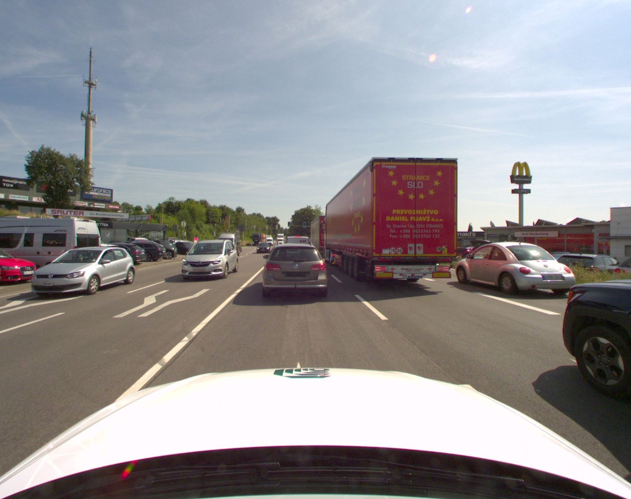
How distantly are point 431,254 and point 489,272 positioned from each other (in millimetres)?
2055

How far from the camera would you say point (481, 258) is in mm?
11655

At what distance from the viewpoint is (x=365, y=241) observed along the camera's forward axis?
11160 millimetres

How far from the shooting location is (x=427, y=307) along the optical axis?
7.78 metres

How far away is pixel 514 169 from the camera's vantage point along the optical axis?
165ft

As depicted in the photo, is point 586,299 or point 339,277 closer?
point 586,299

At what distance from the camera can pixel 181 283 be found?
12.5 metres

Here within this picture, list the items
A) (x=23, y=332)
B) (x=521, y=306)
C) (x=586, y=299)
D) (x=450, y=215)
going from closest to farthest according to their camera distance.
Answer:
(x=586, y=299) → (x=23, y=332) → (x=521, y=306) → (x=450, y=215)

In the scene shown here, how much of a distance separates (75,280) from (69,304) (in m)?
1.91

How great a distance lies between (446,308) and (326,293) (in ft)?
10.0

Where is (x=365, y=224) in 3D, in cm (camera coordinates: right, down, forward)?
(160, -80, 1115)

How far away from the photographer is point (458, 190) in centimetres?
1037

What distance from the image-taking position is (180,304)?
8149mm

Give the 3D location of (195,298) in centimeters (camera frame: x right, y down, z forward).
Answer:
(-326, 130, 910)

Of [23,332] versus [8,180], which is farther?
[8,180]

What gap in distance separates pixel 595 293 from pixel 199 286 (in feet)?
33.9

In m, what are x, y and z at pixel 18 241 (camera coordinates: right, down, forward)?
(-13.11, -0.33, 14.26)

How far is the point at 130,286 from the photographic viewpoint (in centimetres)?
1168

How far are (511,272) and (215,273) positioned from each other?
10561mm

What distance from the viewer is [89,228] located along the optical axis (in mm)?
15594

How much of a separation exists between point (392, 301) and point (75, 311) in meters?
7.53

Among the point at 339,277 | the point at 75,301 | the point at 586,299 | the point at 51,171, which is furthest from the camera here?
the point at 51,171

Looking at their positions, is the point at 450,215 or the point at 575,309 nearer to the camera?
the point at 575,309
